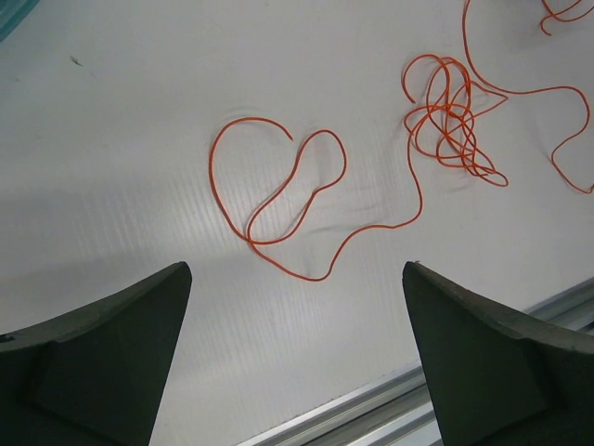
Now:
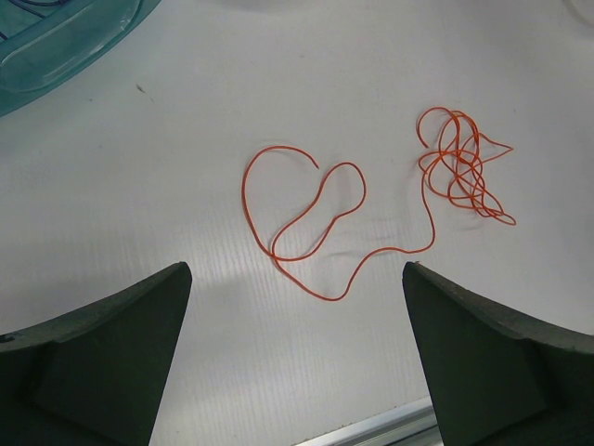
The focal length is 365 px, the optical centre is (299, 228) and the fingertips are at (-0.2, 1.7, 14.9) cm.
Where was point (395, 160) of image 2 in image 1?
[378, 121]
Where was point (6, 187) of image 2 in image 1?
out of view
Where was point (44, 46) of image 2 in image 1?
out of view
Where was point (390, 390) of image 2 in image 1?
[378, 360]
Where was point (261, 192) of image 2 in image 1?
[230, 171]
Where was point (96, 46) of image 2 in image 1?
[5, 17]
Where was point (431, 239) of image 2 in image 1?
[418, 208]
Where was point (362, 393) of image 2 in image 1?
[350, 366]
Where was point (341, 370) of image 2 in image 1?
[328, 347]
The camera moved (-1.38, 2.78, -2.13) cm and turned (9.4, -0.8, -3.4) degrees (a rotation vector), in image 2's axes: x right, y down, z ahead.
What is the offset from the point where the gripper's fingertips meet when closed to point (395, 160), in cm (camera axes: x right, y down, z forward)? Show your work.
Match in image 1: (378, 121)
Lens distortion: small
Corrected for the turn = (378, 121) rotated by (-9.4, 0.8, 3.4) degrees = (385, 188)
Shift in y = 188 − 160 = 28 px
Pixels from centre = 188 − 228 = -40 px
Depth = (focal length × move down − pixels from centre × move ahead) ÷ shift = (365 × 2.78 − (-40) × (-2.13)) ÷ 28 = (1014.7 − 85.2) ÷ 28 = 929.5 ÷ 28 = 33.2 cm
Right of the camera = (x − centre x) × depth ÷ focal length = (395 − 299) × 33.2 ÷ 365 = 8.7 cm
Down from the camera = (y − centre y) × depth ÷ focal length = (160 − 228) × 33.2 ÷ 365 = -6.2 cm
From the fingertips = (right, down, depth) − fingertips = (8.7, -6.2, 33.2) − (-0.2, 1.7, 14.9) = (8.9, -7.9, 18.3) cm
Between the fingers? no
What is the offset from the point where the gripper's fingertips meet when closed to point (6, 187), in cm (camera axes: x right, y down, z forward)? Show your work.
Match in image 1: out of view, so can't triangulate
Estimated depth ≈ 22.1 cm
Right of the camera ≈ -18.0 cm
Down from the camera ≈ -2.6 cm
From the fingertips = (right, down, depth) − fingertips = (-18.0, -2.6, 22.1) − (-0.2, 1.7, 14.9) = (-17.8, -4.3, 7.2) cm
Between the fingers? no
